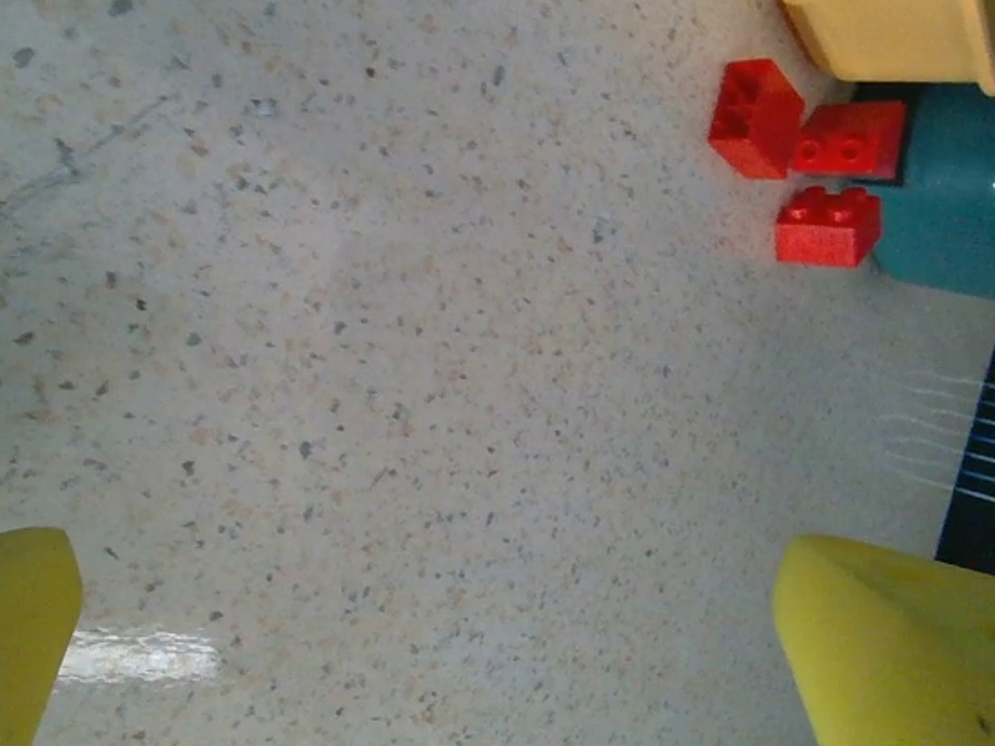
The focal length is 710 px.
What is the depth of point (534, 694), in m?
0.240
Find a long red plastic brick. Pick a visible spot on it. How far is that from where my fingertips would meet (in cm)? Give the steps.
Where the fingertips would meet: pixel (423, 569), depth ≈ 9.3 cm
Long red plastic brick: pixel (759, 109), depth ≈ 24.7 cm
Forward = object depth - fingertip depth = 24.7 - 9.3 = 15.4 cm
Right of the fingertips ≈ 12.0 cm
Down from the fingertips ≈ -10.4 cm
Distance = sqrt(forward^2 + right^2 + down^2) = sqrt(15.4^2 + 12.0^2 + (-10.4)^2) = 22.1 cm
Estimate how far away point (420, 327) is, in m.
0.178
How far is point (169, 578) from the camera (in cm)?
14.3
